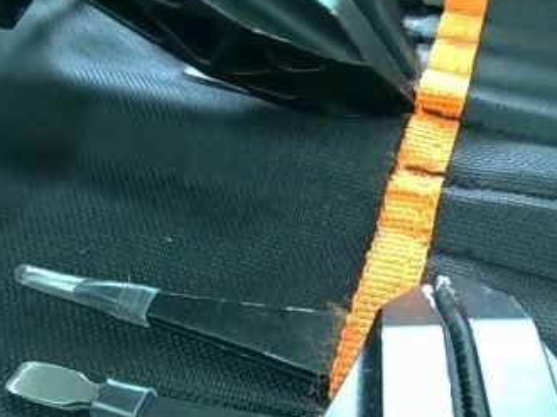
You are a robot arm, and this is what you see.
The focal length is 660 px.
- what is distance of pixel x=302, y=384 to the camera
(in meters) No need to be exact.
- 0.10m, roughly.
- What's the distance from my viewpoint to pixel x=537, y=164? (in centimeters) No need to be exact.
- Around 12cm.
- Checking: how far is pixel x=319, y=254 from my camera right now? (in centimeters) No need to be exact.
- Pixel x=319, y=254 sits about 12cm away.
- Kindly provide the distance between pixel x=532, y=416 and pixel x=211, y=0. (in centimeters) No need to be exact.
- roughly 8cm
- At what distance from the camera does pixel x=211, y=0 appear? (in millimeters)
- Around 113mm.
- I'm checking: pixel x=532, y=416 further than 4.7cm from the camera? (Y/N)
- Y.
